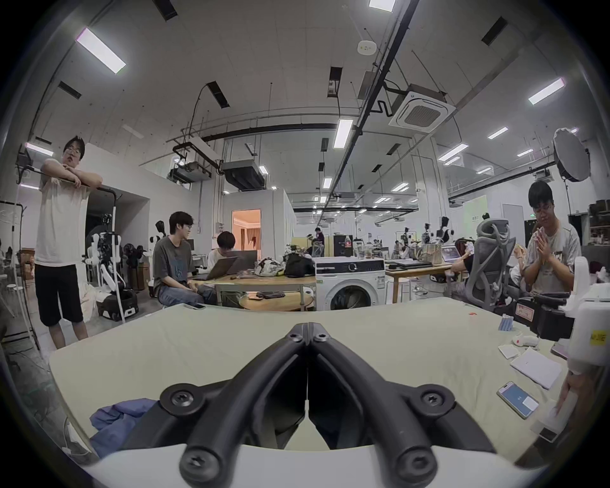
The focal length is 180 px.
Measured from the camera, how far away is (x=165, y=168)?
15.248ft

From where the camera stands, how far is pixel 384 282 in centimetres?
141.4

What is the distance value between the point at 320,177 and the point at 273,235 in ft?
13.892

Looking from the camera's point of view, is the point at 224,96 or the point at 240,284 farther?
the point at 224,96

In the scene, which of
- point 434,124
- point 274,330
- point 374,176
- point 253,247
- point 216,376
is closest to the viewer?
point 216,376

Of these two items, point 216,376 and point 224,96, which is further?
point 224,96

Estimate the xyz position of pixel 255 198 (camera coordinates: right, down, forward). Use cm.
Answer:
(-181.6, -166.9, 628.0)

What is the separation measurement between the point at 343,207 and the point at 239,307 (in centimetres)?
766.6

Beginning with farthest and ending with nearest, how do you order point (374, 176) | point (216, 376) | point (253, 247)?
point (374, 176)
point (253, 247)
point (216, 376)

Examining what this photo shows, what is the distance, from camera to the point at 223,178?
608.4 centimetres

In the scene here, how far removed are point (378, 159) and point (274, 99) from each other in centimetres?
572.2

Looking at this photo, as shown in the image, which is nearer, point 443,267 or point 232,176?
point 443,267

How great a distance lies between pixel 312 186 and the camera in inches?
344.87

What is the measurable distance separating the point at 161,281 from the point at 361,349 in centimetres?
166.4

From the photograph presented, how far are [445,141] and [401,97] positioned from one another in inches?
208.67

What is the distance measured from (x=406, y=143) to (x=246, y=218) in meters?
7.181

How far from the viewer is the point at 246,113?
4.387 m

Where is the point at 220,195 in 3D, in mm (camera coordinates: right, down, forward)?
(-3106, -1791, 5982)

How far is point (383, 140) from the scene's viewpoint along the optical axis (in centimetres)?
609.8

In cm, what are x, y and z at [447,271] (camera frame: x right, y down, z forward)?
(131.4, 24.4, 132.5)

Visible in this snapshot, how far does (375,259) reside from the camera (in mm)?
1438

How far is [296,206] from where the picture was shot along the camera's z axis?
8.767 metres

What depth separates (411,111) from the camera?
7.382 ft
